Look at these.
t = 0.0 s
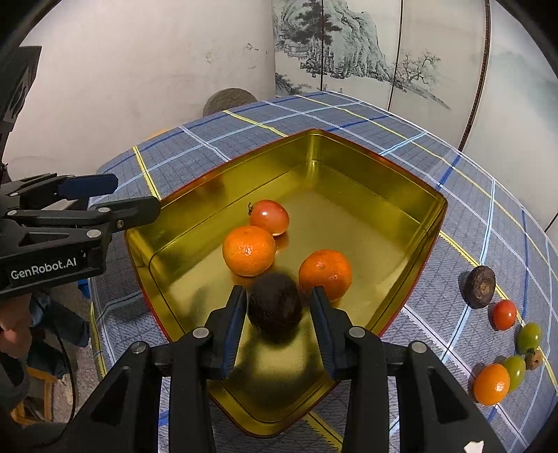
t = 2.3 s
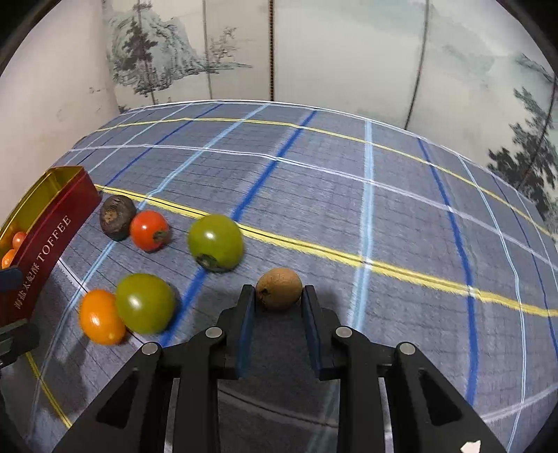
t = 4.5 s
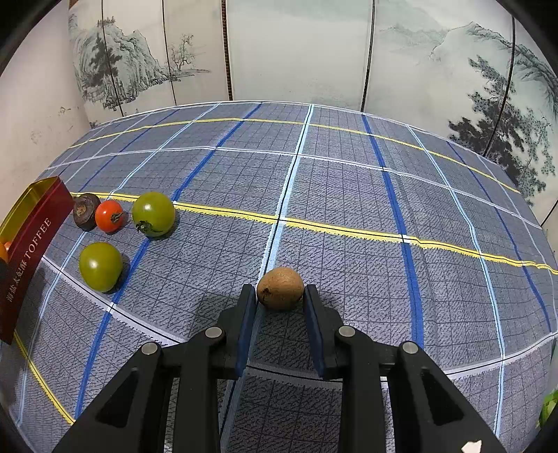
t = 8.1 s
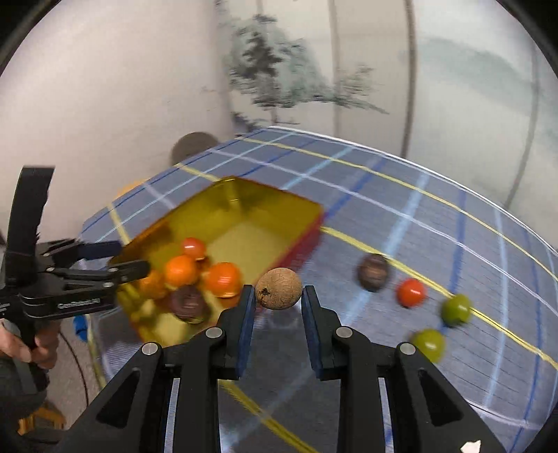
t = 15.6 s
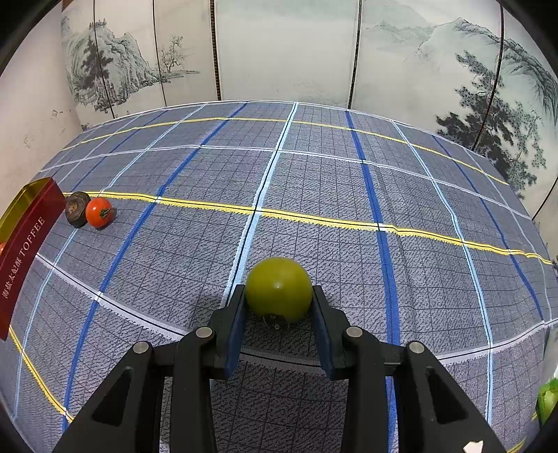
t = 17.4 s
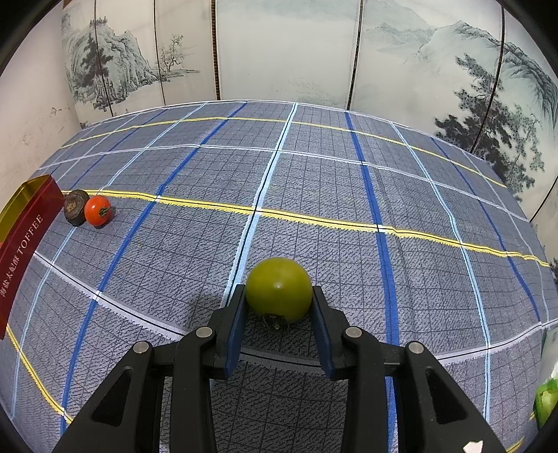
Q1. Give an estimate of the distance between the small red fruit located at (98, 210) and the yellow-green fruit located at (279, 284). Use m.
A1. Close to 0.184 m.

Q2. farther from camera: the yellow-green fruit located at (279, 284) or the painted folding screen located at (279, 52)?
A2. The painted folding screen is farther.

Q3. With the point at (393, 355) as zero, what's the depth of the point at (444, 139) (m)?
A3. by 0.459 m

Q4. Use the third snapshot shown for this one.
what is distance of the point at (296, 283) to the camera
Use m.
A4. The camera is 0.111 m from the point at (296, 283).

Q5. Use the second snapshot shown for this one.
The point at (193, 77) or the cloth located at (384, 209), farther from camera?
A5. The point at (193, 77) sits farther back.

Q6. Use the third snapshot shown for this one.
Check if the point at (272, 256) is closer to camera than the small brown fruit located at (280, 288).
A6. no

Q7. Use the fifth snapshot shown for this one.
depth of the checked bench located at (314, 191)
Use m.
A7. Roughly 0.193 m.

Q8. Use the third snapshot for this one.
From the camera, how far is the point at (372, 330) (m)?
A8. Looks like 0.111 m.

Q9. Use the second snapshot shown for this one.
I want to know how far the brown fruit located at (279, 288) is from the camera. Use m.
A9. It's roughly 0.108 m from the lens.

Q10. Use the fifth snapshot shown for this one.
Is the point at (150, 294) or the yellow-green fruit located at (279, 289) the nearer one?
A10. The yellow-green fruit located at (279, 289), it seems.

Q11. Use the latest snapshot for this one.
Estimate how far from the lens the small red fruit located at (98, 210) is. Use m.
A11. 0.149 m from the camera.

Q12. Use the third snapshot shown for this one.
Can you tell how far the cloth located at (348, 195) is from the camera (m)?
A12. Depth: 0.188 m.

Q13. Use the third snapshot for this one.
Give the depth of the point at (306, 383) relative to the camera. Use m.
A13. I'd say 0.093 m.

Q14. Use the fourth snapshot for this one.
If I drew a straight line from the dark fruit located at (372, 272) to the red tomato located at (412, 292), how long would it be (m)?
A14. I'd say 0.048 m.

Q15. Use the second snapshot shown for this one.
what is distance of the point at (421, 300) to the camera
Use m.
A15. 0.122 m from the camera.

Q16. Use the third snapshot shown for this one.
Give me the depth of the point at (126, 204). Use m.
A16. That's 0.188 m.

